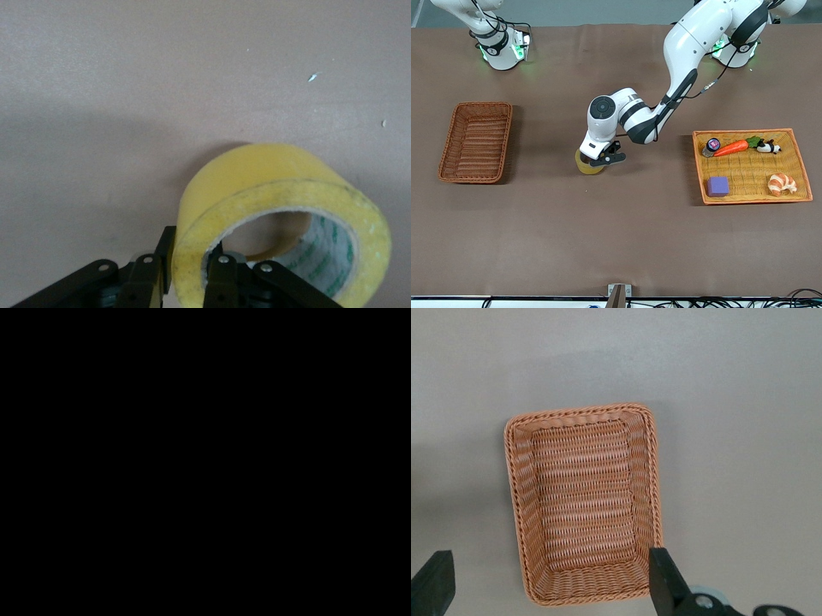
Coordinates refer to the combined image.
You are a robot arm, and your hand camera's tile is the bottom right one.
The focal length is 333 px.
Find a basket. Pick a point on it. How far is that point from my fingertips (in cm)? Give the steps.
Where the fingertips would meet: pixel (552, 554), depth ≈ 16.4 cm
Basket: pixel (584, 502), depth ≈ 60.4 cm
Forward = object depth - fingertip depth = 60.4 - 16.4 = 44.0 cm
Right of the fingertips ≈ 3.1 cm
Down from the fingertips ≈ 6.5 cm
Distance = √(forward² + right² + down²) = √(44.0² + 3.1² + 6.5²) = 44.6 cm
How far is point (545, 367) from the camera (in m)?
0.576
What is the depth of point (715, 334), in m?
0.567
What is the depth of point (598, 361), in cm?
57.5
